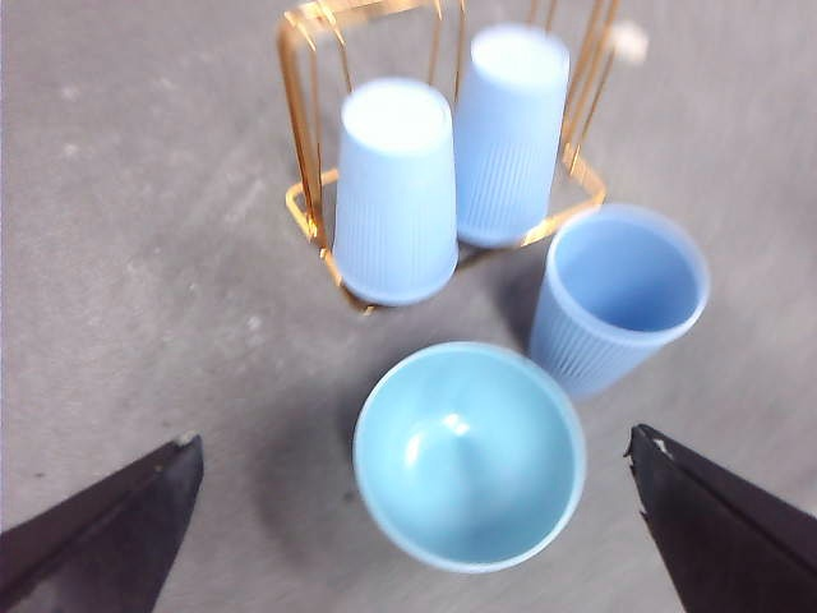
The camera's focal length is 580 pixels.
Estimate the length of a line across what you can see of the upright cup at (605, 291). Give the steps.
Actual size: about 8.4 cm
Edges: (562, 228), (650, 356)
Apparent size = sqrt((650 - 562)^2 + (356 - 228)^2) = 155 px
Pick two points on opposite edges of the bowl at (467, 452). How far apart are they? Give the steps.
Actual size: about 12.0 cm
Edges: (385, 374), (552, 541)
Apparent size = sqrt((552 - 385)^2 + (541 - 374)^2) = 236 px
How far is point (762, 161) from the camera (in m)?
0.51
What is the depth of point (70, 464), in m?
0.34
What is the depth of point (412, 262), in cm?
33.7
